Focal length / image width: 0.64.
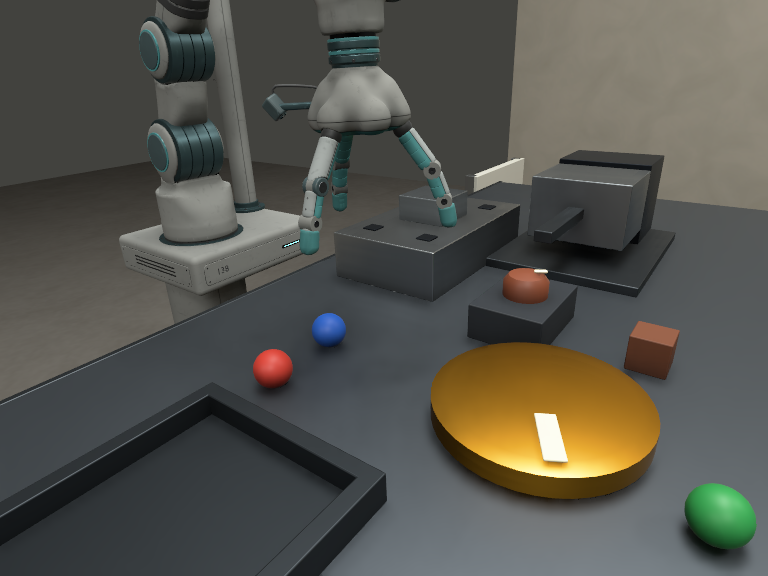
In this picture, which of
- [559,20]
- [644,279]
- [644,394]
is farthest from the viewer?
[559,20]

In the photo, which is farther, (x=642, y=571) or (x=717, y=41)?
(x=717, y=41)

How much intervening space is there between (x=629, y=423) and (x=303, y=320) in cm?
49.6

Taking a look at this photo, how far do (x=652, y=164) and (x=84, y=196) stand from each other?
6051mm

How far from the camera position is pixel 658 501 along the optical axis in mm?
462

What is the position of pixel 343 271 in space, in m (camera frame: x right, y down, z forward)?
(-0.078, -0.032, 0.967)

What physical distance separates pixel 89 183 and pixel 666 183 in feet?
20.710

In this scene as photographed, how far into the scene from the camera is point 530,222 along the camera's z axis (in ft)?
3.289

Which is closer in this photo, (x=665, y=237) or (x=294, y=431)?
(x=294, y=431)

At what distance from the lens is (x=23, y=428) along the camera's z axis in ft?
1.929

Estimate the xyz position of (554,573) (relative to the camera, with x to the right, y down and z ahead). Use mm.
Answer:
(136, 227, 401)

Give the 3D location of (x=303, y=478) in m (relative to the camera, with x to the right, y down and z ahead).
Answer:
(-0.079, 0.186, 0.491)

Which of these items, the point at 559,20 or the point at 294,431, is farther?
the point at 559,20

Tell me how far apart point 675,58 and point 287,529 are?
4.165 metres

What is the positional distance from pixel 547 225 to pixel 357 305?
0.347m

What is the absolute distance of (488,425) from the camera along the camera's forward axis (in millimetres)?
511

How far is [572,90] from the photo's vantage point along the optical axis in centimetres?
399.1

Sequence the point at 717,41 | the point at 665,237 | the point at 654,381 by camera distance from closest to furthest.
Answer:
the point at 654,381
the point at 665,237
the point at 717,41

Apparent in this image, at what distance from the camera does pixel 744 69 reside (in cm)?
332.2

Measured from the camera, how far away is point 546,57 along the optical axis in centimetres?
402.2

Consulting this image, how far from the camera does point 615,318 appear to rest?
78.7 cm

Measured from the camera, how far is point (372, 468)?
0.464m

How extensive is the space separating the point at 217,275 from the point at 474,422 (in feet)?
2.133
